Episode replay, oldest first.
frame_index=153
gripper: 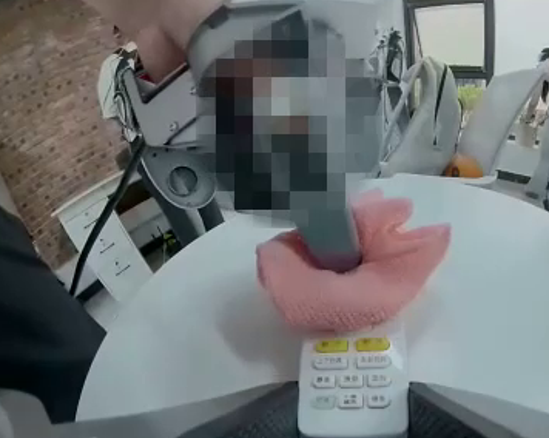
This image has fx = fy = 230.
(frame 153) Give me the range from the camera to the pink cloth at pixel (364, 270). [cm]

11.5

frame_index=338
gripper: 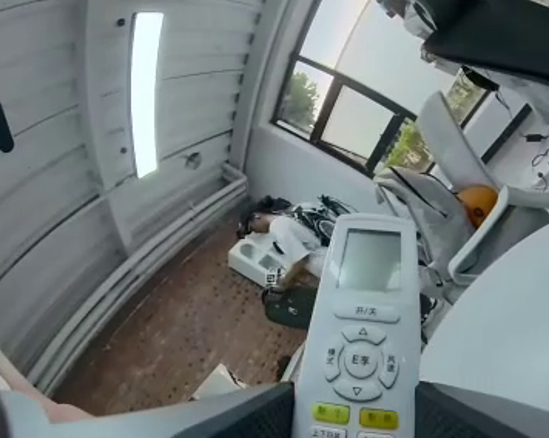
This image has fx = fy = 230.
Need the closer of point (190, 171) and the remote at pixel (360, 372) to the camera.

remote at pixel (360, 372)

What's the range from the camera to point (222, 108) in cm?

304.6

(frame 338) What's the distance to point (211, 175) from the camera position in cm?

352.3

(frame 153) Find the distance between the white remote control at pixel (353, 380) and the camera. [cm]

7.9

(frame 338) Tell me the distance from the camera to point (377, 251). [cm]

10.1

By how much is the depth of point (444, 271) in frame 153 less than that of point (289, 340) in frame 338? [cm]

221.4

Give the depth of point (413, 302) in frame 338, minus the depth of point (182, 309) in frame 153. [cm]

-12.2

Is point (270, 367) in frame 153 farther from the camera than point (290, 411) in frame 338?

yes

